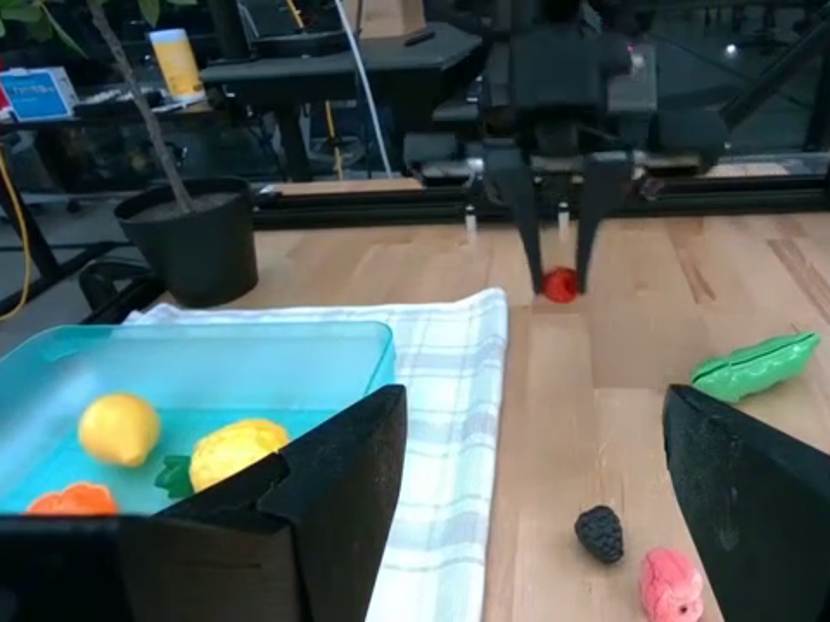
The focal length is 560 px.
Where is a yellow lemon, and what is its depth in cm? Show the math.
Location: (120, 424)
Opposite edges: (112, 463), (126, 394)
Size in pixels = √((126 − 112)² + (463 − 394)²) = 70 px
True size ≈ 4.2 cm
Depth = focal length × true size / size in pixels = 560 × 4.2 / 70 = 33.6 cm
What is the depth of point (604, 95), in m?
0.291
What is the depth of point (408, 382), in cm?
40.7
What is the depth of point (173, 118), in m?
1.792
